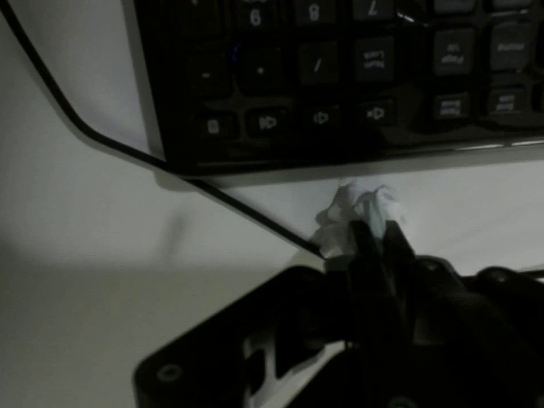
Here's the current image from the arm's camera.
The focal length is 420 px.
(1) Check whether the distance from the camera to the black keyboard at (399, 91) is below 0.07 m. Yes or no?
Solution: No.
(2) How far is the crumpled white tissue at (361, 208) from the point at (1, 18)? In metres, please.
Solution: 0.155
(3) Tell me the distance between the point at (25, 124) and the black keyboard at (399, 91). In metres, please.
Solution: 0.148
(4) From the camera, how far is the point at (127, 109)? In metres, please.
Solution: 0.170
(5) How far off is the crumpled white tissue at (361, 208) from whoever took this picture? In metres, please.
Solution: 0.174
(6) Could you estimate how far the point at (500, 73) is from the camera? In metres, please.
Solution: 0.139
(7) Compute the norm of the vector from the point at (294, 245) to the point at (434, 38). In metres, please.
Solution: 0.104
